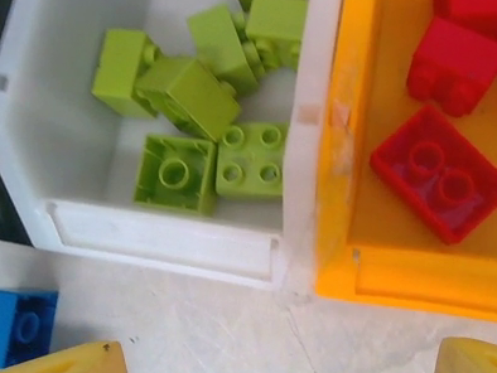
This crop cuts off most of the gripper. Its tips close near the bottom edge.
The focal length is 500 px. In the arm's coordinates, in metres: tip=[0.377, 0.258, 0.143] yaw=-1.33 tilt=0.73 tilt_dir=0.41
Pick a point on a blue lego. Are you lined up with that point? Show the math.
Blue lego: at (13, 321)
Where the gripper would land if it went straight down: (322, 333)
Offset right in the picture ≈ -0.129 m
Offset up in the picture ≈ 0.006 m
Picture right, in the arm's axes = (cos(yaw), sin(yaw)) = (cos(-1.33), sin(-1.33)) = (0.238, -0.971)
Picture up, in the arm's axes = (-sin(yaw), cos(yaw)) = (0.971, 0.238)
Move = offset right × picture right + offset up × picture up = -0.129 × (0.238, -0.971) + 0.006 × (0.971, 0.238) = (-0.025, 0.127) m
New position = tip + move = (0.377, 0.258) + (-0.025, 0.127) = (0.352, 0.385) m
Length of the move = √((-0.025)² + 0.127²) = 0.129 m
Lined up (within 0.02 m)? 0.129 ≥ 0.02, so no
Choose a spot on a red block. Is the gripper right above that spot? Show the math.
Red block: at (433, 168)
Where the gripper would land if it went straight down: (322, 333)
Offset right in the picture ≈ 0.048 m
Offset up in the picture ≈ 0.064 m
Picture right, in the arm's axes = (cos(yaw), sin(yaw)) = (cos(-1.33), sin(-1.33)) = (0.238, -0.971)
Picture up, in the arm's axes = (-sin(yaw), cos(yaw)) = (0.971, 0.238)
Move = offset right × picture right + offset up × picture up = 0.048 × (0.238, -0.971) + 0.064 × (0.971, 0.238) = (0.074, -0.031) m
New position = tip + move = (0.377, 0.258) + (0.074, -0.031) = (0.451, 0.227) m
Length of the move = √(0.074² + (-0.031)²) = 0.080 m
Lined up (within 0.02 m)? 0.080 ≥ 0.02, so no
